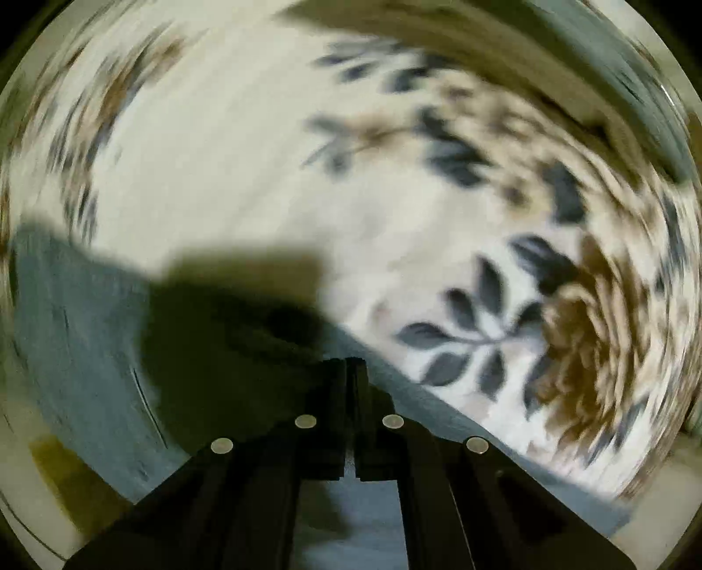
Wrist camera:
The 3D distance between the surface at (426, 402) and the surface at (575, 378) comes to 11.4 centimeters.
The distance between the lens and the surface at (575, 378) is 13.2 centimeters.
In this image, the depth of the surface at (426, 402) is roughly 13.4 centimeters.
